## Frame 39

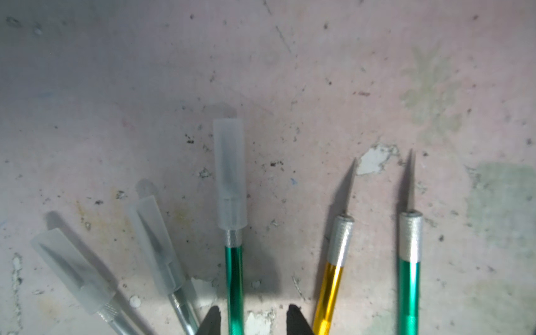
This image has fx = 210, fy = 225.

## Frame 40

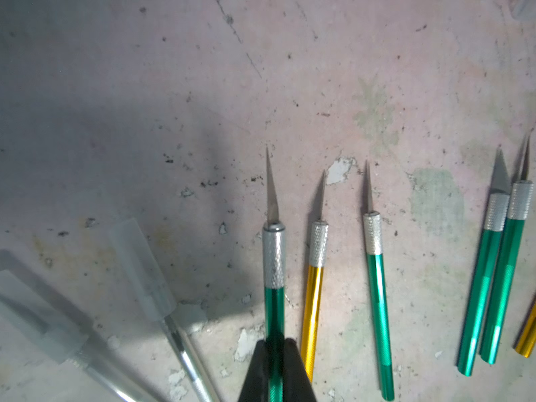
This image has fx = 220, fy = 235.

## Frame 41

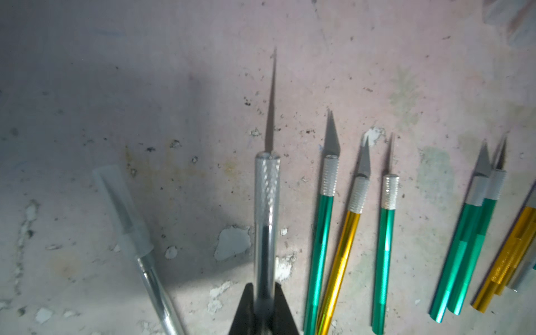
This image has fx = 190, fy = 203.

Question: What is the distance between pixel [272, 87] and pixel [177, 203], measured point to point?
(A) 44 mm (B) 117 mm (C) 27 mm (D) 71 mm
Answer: D

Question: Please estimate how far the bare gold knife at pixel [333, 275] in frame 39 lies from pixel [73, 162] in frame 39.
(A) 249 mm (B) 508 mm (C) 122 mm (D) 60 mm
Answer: C

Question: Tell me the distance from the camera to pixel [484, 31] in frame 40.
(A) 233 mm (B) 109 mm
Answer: B

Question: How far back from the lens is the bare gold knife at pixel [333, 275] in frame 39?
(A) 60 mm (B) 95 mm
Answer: B

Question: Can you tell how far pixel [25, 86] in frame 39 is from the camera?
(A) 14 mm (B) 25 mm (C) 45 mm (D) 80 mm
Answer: D

